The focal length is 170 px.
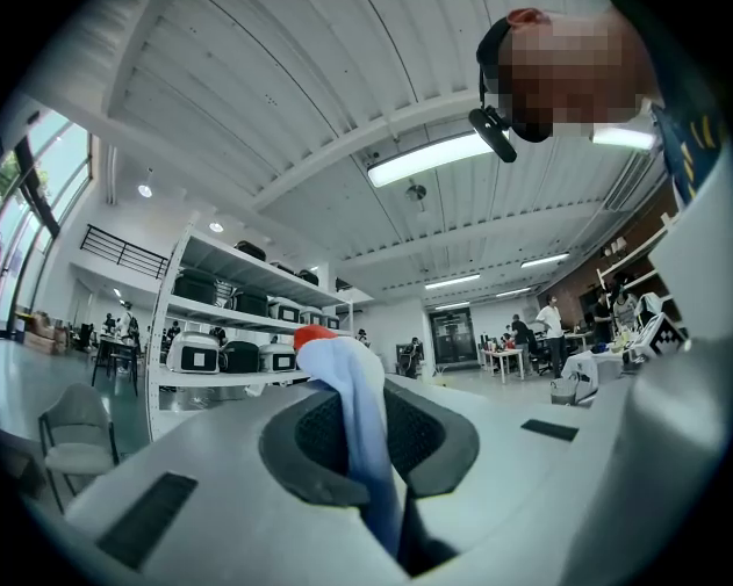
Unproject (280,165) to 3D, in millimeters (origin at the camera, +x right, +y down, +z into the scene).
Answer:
(-888, -1323, 1468)

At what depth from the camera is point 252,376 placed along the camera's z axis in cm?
104.8

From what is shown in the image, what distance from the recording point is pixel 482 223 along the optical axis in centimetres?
247.0

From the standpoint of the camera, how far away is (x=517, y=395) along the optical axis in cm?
209.5

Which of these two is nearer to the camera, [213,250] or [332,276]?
[213,250]

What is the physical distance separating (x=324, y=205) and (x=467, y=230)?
7.533 feet

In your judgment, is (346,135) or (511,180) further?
(511,180)

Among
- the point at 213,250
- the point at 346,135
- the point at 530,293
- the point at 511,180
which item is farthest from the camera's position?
the point at 530,293

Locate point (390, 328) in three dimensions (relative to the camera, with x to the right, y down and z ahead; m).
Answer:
(0.707, 1.047, 5.000)

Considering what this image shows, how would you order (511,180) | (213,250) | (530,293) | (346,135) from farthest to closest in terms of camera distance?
(530,293) → (511,180) → (346,135) → (213,250)

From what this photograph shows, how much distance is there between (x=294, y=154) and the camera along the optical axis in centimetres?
140.7

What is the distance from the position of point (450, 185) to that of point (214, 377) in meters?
2.941

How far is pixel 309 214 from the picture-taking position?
2.188 meters

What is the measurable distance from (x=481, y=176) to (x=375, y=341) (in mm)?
4550

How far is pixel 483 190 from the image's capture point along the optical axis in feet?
6.247

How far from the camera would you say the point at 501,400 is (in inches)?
80.16

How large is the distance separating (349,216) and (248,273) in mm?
1578

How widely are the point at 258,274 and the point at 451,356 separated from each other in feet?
17.648

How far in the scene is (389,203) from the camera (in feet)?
7.084

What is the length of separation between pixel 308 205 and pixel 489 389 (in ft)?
13.817

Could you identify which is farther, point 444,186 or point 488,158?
point 444,186

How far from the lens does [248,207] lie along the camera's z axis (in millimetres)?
1631

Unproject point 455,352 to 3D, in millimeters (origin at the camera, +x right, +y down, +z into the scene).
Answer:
(2706, 1801, 4843)
